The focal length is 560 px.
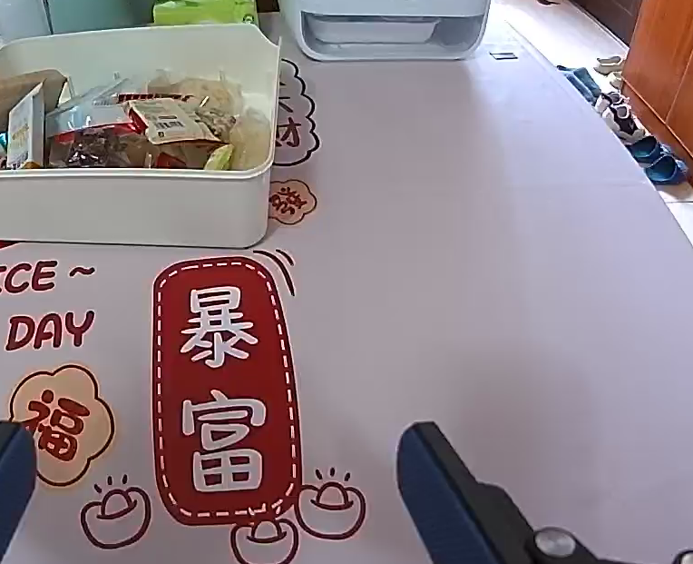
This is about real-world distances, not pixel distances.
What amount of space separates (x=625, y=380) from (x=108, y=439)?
1.272 ft

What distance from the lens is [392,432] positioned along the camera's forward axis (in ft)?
1.173

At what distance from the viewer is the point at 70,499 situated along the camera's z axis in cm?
29.8

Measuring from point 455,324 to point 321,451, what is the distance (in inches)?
5.68

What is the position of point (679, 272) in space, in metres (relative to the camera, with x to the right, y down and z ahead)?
(0.338, -0.008, 0.483)

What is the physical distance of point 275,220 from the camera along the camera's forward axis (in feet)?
1.532

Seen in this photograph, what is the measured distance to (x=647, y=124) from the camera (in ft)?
6.539

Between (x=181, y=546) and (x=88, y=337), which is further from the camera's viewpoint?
(x=88, y=337)

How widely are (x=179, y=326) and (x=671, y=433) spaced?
39.5cm

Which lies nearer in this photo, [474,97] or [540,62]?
[474,97]

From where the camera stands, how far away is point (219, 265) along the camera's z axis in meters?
0.430

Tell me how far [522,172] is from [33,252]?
47.4 centimetres

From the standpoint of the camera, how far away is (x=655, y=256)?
493 millimetres

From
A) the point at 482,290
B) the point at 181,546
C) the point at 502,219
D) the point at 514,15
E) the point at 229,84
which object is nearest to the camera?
the point at 181,546

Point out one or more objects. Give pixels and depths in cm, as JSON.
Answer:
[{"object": "snack packets", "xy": [124, 126], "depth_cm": 42.4}]

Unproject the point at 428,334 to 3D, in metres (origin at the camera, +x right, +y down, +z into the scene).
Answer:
(0.062, 0.039, 0.411)

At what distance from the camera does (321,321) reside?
0.407 meters

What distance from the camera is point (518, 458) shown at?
13.95 inches
